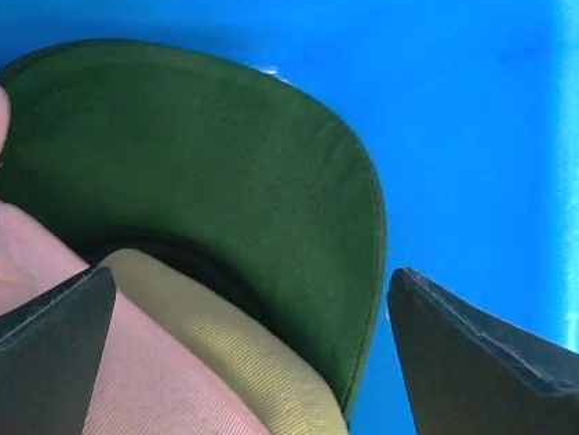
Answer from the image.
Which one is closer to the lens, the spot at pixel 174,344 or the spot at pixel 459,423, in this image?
Looks like the spot at pixel 459,423.
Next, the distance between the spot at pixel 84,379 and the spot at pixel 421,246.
Around 11.5 cm.
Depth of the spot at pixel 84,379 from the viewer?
Around 12.3 cm.
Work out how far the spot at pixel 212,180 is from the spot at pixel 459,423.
Approximately 13.0 cm.
